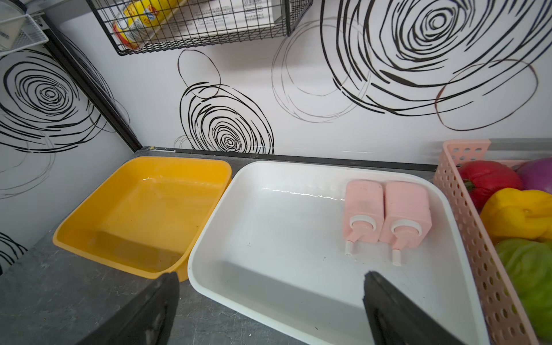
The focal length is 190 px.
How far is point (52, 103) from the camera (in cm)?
56.1
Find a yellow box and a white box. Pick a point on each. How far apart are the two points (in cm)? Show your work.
Yellow box: at (143, 208), depth: about 49.5 cm
White box: at (283, 239), depth: about 35.9 cm
Gap in the image plane: about 35.2 cm
Depth gap = 49.5 - 35.9 = 13.6 cm
Straight-line distance = sqrt(gap in the image plane^2 + depth gap^2) = sqrt(35.2^2 + 13.6^2) = 37.7 cm
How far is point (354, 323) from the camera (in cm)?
25.9
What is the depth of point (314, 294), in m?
0.29
